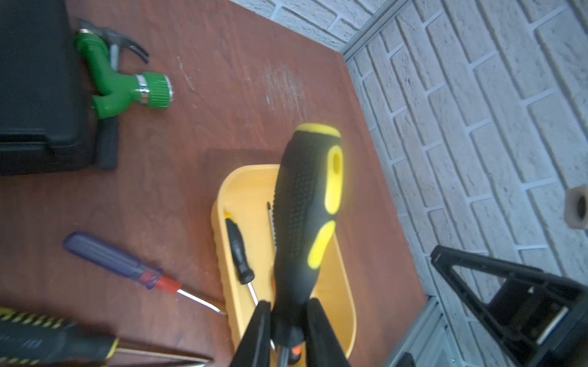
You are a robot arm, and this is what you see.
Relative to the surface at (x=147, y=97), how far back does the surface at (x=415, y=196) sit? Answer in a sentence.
The extra depth of the surface at (x=415, y=196) over the surface at (x=147, y=97) is 34.1 cm.
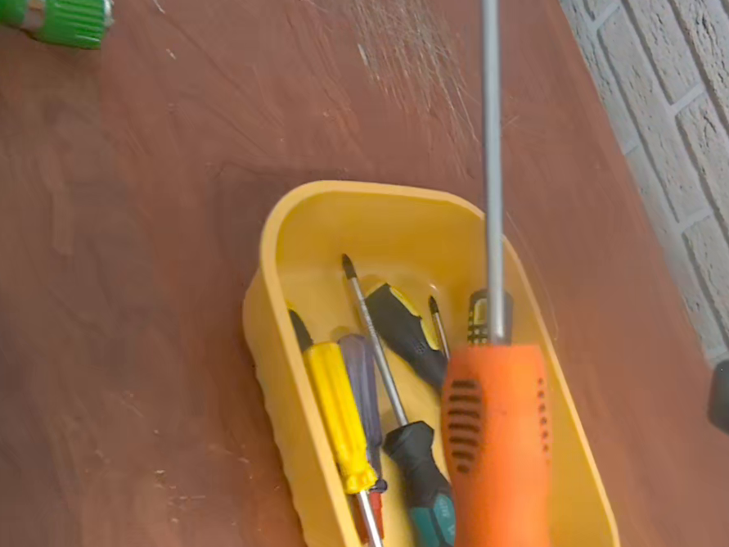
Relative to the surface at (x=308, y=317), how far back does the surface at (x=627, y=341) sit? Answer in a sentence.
The extra depth of the surface at (x=627, y=341) over the surface at (x=308, y=317) is 15.0 cm.
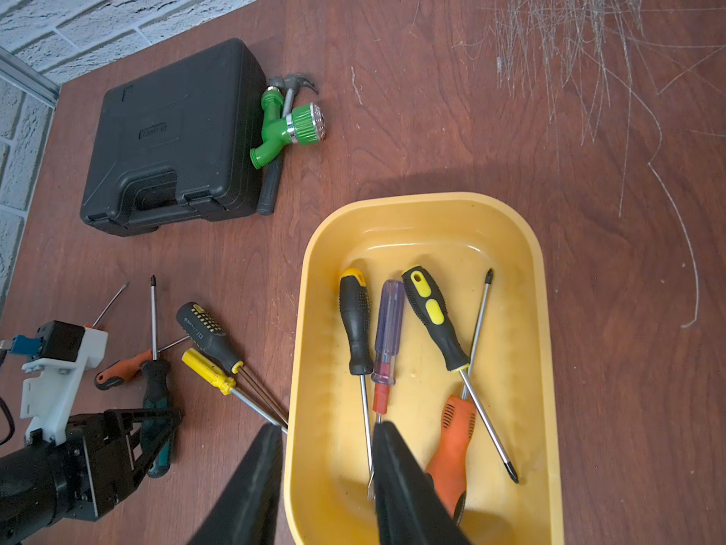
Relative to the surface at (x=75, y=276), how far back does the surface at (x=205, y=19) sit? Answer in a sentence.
The extra depth of the surface at (x=205, y=19) over the surface at (x=75, y=276) is 7.7 cm.
